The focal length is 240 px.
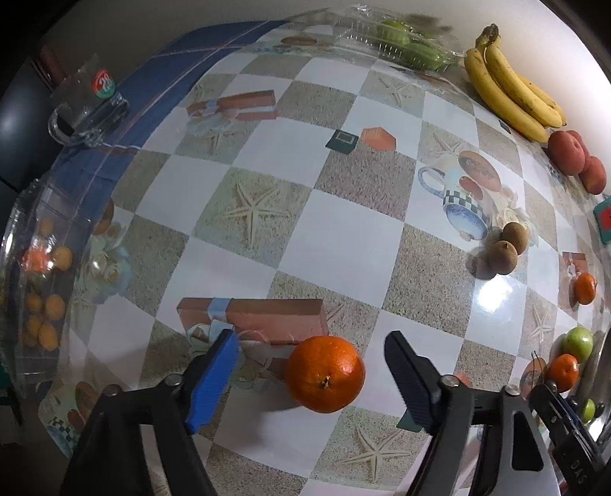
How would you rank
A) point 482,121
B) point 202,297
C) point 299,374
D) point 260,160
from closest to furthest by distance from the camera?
point 299,374 → point 202,297 → point 260,160 → point 482,121

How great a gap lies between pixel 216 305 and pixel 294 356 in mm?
62

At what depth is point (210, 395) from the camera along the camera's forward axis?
0.069 m

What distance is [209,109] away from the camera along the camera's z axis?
19.4 cm

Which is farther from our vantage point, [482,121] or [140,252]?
[482,121]

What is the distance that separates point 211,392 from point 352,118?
21.7 centimetres

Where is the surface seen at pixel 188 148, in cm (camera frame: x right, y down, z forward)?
(-10.2, -9.0, 17.8)

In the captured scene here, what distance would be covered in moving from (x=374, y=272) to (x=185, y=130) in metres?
0.210

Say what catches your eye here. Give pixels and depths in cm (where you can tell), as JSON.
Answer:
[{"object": "table", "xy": [343, 228], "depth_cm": 15.1}, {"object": "glass mug", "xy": [86, 103]}]

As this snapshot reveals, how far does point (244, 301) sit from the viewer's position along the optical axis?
5.38 inches

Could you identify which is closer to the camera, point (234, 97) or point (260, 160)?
point (260, 160)

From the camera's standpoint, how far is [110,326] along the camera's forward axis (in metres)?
0.129

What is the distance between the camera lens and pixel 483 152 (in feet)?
0.583

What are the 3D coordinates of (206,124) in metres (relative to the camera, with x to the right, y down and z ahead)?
(-0.093, -0.117, 0.187)

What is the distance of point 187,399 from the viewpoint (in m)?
0.058

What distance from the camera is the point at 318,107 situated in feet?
0.619

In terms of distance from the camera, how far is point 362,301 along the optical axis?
5.37 inches

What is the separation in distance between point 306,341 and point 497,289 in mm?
151
